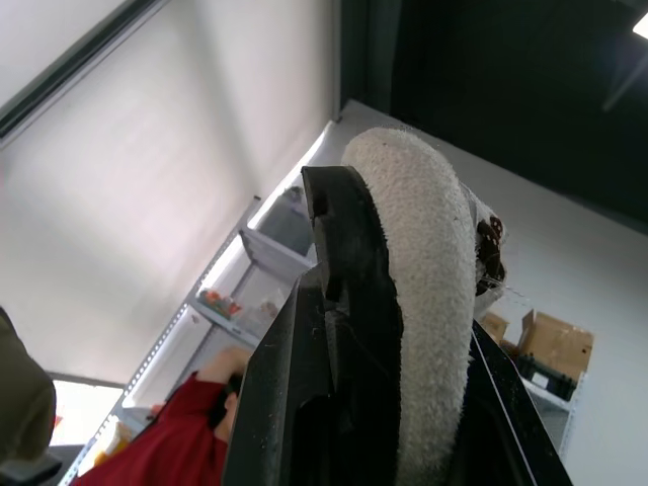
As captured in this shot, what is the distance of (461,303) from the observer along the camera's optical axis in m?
0.062

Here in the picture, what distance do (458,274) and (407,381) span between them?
0.018 meters

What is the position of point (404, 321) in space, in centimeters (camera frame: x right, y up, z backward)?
(1.2, -1.2, -6.3)

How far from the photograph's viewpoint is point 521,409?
0.199ft

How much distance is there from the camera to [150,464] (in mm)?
975

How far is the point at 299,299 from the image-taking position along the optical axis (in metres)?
0.075

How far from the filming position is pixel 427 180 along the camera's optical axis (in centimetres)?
6.8

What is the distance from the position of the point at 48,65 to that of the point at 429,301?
3.973 ft

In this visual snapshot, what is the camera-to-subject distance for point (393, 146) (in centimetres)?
7.7

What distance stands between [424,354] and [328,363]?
0.015 meters

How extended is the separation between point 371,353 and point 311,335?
1.0 cm

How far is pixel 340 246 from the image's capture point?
0.229ft

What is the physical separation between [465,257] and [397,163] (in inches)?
0.84

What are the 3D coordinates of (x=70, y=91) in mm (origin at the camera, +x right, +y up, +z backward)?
(-652, 385, -1012)

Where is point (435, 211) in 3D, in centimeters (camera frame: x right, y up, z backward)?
(1.8, 0.5, -6.5)

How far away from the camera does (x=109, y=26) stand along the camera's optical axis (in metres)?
1.038

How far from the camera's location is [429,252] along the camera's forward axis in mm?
63
